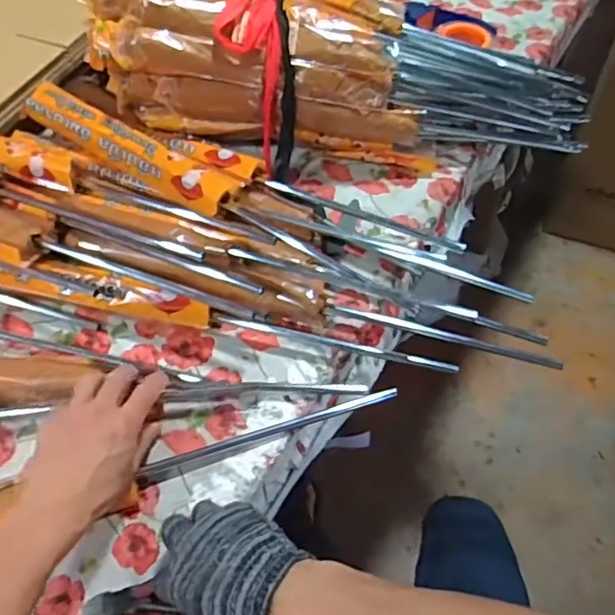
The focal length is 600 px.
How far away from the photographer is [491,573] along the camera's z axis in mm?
709

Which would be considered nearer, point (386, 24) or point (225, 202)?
point (225, 202)

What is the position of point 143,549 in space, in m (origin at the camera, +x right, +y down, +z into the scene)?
(-0.141, 0.207, 0.524)

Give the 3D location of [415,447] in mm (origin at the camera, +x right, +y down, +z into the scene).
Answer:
(247, 318, 1373)

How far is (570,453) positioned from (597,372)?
24.4 cm

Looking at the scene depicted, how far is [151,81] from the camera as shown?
0.737 metres

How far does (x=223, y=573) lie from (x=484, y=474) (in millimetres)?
1062

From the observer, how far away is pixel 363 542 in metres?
1.295

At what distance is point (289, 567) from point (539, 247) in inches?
60.94

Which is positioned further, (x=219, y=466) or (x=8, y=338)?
(x=8, y=338)

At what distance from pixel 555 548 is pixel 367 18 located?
1.157 meters

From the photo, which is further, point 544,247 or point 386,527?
point 544,247

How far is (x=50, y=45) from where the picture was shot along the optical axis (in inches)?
32.19

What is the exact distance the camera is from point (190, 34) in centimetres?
67.8

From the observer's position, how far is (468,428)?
140.6 centimetres

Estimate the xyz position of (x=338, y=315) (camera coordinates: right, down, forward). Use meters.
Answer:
(0.034, 0.009, 0.658)

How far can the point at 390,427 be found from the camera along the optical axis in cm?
136.9

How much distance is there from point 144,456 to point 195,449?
0.150 feet

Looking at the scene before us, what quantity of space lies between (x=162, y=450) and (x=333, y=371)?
0.184 metres

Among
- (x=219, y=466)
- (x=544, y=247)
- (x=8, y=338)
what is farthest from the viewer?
(x=544, y=247)

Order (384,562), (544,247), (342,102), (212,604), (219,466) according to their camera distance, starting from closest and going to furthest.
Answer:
(212,604) < (219,466) < (342,102) < (384,562) < (544,247)

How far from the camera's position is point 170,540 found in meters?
0.484

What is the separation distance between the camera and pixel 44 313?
66.5 centimetres
